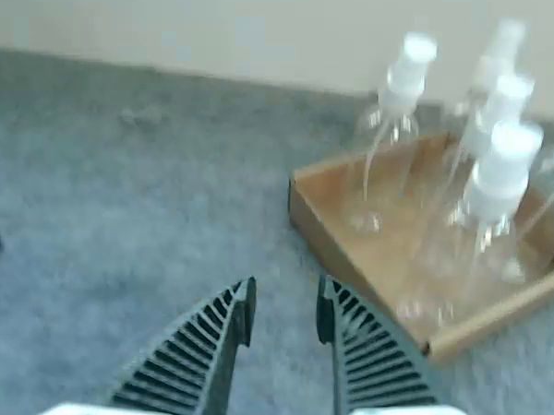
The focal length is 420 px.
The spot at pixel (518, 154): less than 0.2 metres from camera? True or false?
True.
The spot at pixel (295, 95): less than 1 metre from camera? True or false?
True.
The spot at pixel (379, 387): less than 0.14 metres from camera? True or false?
True.
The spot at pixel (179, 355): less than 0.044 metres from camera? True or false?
False.
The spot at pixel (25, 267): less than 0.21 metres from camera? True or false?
False.
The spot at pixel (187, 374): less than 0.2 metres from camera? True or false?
True.
